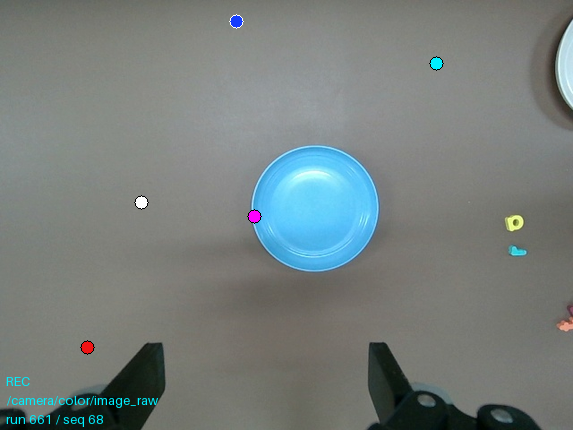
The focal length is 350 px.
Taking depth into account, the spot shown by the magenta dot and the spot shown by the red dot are 37.7 centimeters apart.
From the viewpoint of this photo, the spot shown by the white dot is 56.0 centimeters away.
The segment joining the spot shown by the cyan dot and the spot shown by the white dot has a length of 51.3 centimeters.
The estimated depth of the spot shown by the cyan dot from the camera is 53.0 centimeters.
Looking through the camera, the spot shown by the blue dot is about 52.0 centimeters away.
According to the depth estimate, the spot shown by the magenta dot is 53.9 centimeters from the camera.
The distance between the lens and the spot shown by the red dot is 59.6 centimeters.
